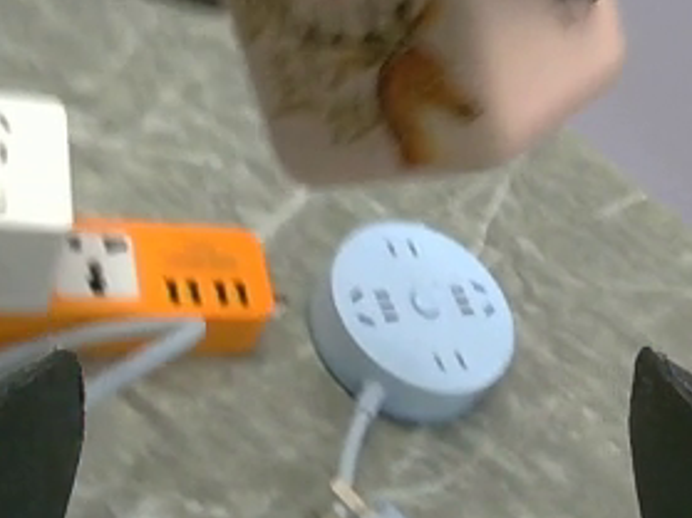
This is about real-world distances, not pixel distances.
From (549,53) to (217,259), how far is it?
28.3 centimetres

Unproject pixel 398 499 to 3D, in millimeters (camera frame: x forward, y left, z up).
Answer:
(441, -24, -109)

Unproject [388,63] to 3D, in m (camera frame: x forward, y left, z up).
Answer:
(0.173, -0.008, 0.035)

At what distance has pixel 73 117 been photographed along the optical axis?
497mm

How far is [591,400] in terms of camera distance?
0.528m

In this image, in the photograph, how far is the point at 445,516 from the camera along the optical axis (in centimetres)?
44.6

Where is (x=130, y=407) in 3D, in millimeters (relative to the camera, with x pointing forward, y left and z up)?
(414, 91, -63)

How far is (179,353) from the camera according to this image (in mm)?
415

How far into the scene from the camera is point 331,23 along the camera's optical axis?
17.6 cm

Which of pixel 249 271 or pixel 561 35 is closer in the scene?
pixel 561 35

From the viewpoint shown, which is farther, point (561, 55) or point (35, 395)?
point (561, 55)

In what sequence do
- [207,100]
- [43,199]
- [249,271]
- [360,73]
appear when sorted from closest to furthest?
[360,73] < [43,199] < [249,271] < [207,100]

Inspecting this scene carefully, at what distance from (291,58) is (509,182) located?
44.2 cm

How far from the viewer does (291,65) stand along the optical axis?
0.609 ft

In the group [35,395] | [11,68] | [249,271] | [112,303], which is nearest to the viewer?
[35,395]

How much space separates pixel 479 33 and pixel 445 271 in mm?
340

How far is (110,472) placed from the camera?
0.394m

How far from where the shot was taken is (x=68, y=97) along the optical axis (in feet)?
1.652

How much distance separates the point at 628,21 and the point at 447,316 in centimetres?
26.2

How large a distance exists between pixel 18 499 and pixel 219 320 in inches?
11.69

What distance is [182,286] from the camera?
42.4 cm

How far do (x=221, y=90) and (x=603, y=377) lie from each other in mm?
269

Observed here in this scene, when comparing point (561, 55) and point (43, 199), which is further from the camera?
point (43, 199)
